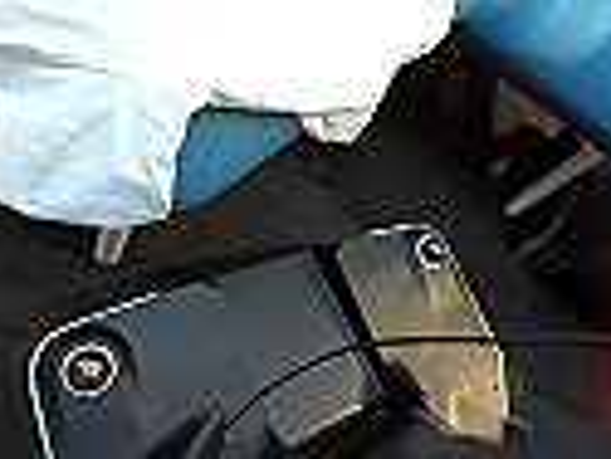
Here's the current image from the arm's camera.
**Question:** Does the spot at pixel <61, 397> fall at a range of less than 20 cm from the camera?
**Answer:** No.

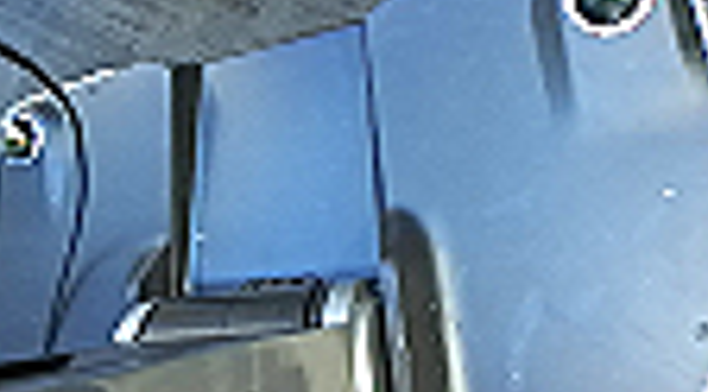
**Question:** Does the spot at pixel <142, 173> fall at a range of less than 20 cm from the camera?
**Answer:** No.

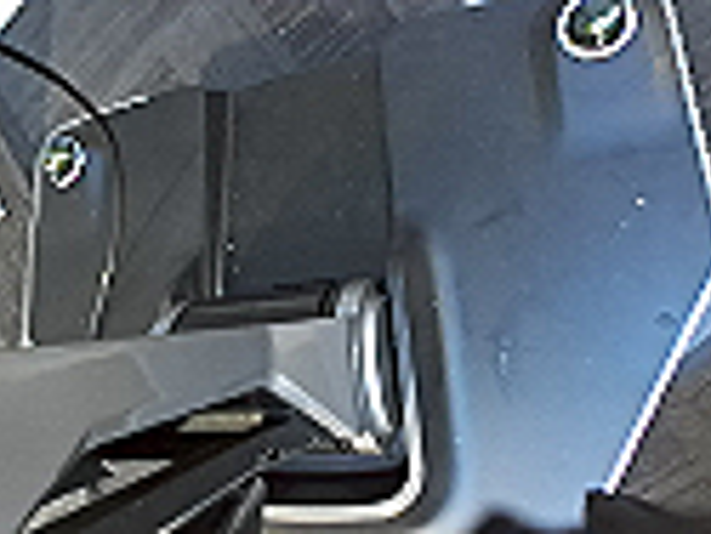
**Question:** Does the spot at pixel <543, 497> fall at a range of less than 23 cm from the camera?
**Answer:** No.

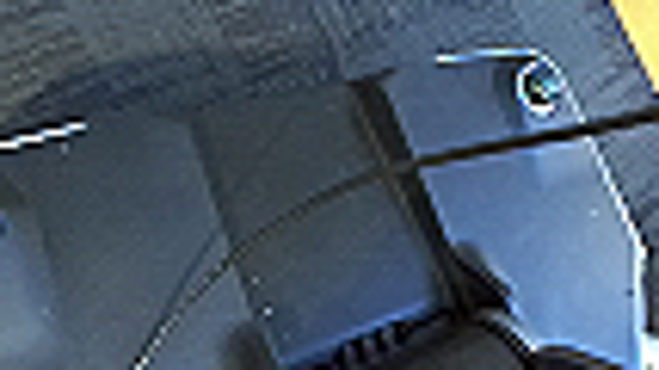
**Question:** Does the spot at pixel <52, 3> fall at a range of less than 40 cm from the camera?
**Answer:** No.

